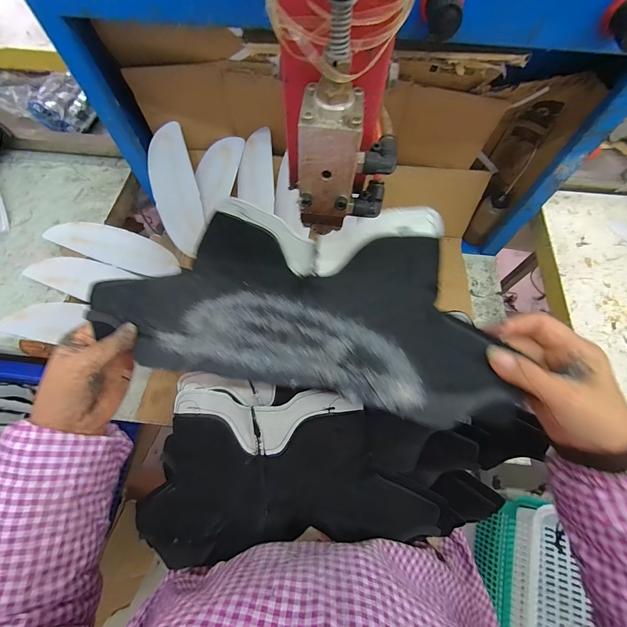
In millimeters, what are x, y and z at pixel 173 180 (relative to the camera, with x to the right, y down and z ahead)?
(-233, -222, 506)

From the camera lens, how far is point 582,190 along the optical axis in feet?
1.870

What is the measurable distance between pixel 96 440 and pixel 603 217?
81.1cm

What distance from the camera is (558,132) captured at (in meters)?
0.432

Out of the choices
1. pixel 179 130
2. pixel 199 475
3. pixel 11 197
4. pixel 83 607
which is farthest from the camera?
pixel 11 197

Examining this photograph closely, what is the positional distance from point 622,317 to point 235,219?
583 millimetres

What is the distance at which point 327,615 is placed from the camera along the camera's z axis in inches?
8.25

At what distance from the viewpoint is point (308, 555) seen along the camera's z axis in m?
0.279

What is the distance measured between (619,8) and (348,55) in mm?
318

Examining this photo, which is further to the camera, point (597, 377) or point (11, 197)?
point (11, 197)

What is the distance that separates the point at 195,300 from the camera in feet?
0.991

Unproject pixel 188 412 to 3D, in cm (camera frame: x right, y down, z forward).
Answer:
(-16.6, 13.2, 40.3)

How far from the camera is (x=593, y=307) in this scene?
474mm

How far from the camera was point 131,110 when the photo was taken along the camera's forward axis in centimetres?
44.1

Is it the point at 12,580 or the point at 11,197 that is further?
the point at 11,197

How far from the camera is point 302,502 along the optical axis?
36.8 centimetres

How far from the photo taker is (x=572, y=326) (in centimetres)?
46.3

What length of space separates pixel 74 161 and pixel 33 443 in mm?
597

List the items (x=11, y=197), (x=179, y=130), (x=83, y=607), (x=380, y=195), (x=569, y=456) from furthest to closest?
(x=11, y=197), (x=179, y=130), (x=83, y=607), (x=569, y=456), (x=380, y=195)

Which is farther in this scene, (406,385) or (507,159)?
(507,159)

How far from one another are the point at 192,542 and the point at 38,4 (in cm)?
61.9

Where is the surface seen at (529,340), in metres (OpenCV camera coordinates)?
(0.190, 0.023, 0.268)

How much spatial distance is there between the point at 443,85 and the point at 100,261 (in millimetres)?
594
